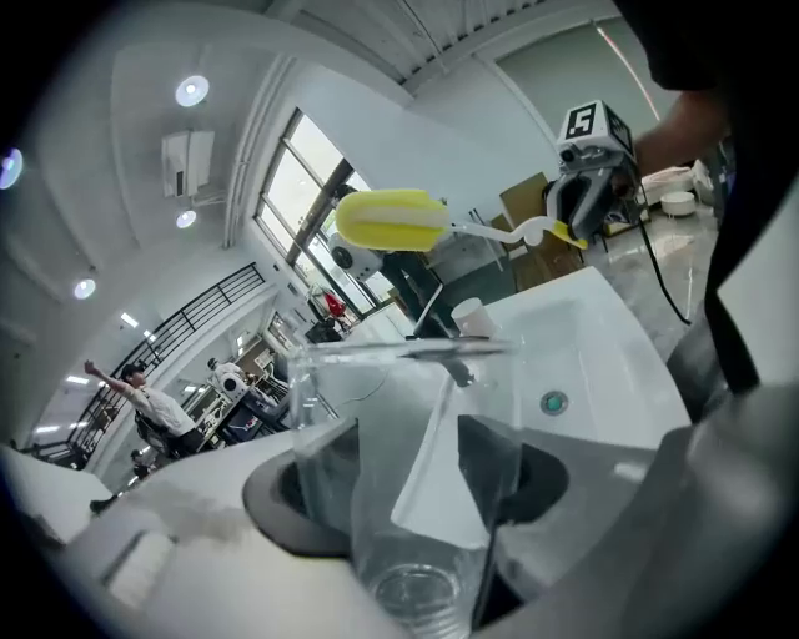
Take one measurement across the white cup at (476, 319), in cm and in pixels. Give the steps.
Actual span ≈ 7.1 cm
Opposite edges: (461, 329), (486, 313)
Apparent span = √((486 − 461)² + (329 − 313)²) = 30 px
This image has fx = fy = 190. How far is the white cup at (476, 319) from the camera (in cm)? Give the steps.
Distance = focal length × actual span ÷ apparent span = 190 × 7.1 ÷ 30 = 45.0 cm
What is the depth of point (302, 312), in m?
5.18
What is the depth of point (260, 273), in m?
4.85
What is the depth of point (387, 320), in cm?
316.8
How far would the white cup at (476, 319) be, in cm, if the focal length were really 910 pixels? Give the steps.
Distance = focal length × actual span ÷ apparent span = 910 × 7.1 ÷ 30 = 215.4 cm
